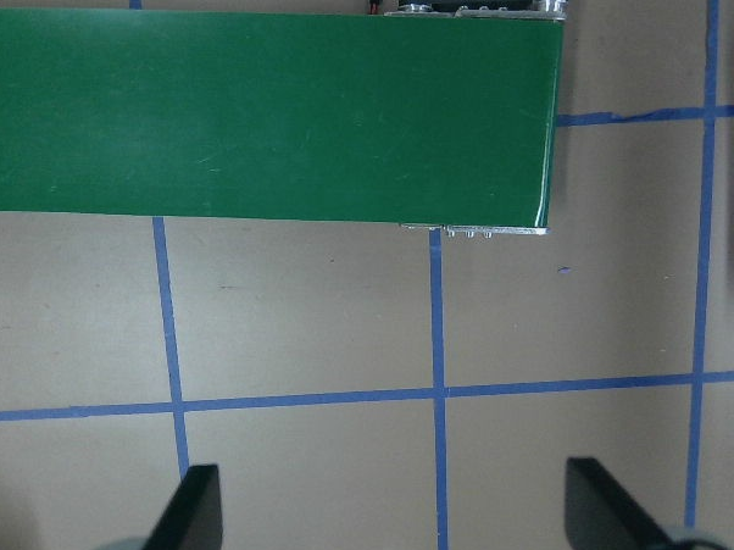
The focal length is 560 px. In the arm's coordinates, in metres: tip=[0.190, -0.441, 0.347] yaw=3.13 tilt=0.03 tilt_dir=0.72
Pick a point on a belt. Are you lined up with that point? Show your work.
Belt: pixel (260, 111)
Where the gripper would land: (369, 283)
Error right in the image: about -0.081 m
Error up in the image: about 0.143 m
Image right, in the arm's axes = (cos(yaw), sin(yaw)) = (cos(3.13), sin(3.13)) = (-1.000, 0.012)
Image up, in the arm's axes = (-sin(yaw), cos(yaw)) = (-0.012, -1.000)
Move = error right * image right + error up * image up = -0.081 * (-1.000, 0.012) + 0.143 * (-0.012, -1.000) = (0.079, -0.144) m
Target = tip + move = (0.190, -0.441) + (0.079, -0.144) = (0.269, -0.585) m
Length of the move = sqrt(0.079^2 + (-0.144)^2) = 0.164 m
Lined up (within 0.02 m)? 0.164 >= 0.02, so no
